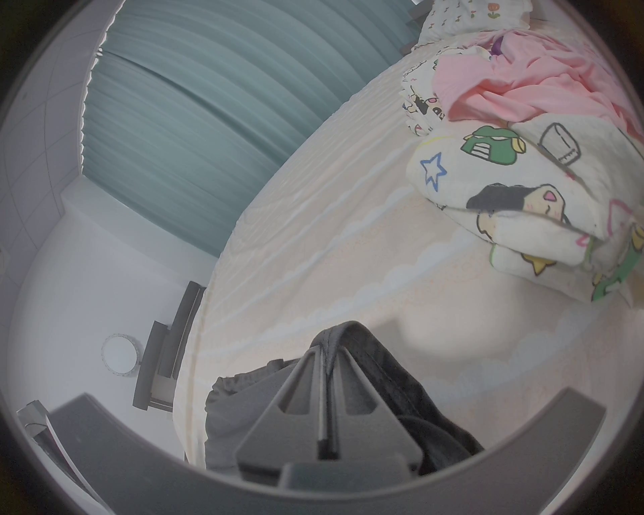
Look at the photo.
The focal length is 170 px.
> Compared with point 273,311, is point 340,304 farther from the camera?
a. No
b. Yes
a.
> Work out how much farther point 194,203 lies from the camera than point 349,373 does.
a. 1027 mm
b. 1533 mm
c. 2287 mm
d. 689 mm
b.
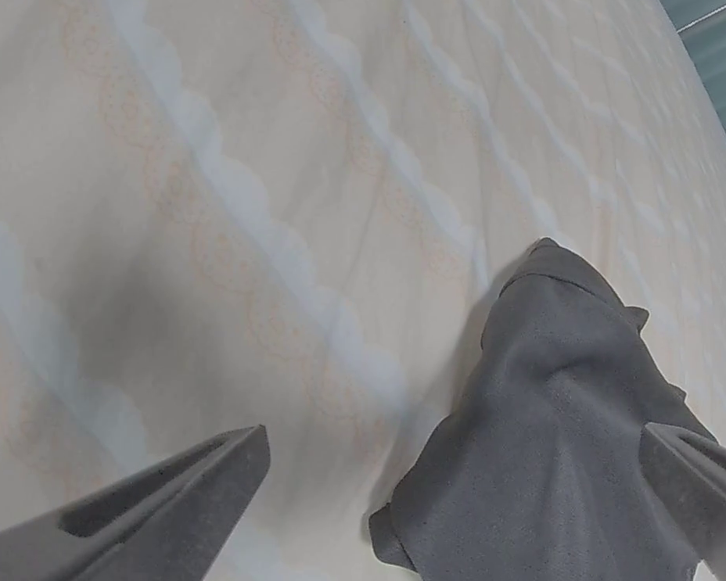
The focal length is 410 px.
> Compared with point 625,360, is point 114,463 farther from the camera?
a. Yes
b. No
b.
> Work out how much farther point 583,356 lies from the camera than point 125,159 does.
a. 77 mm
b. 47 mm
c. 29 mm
b.
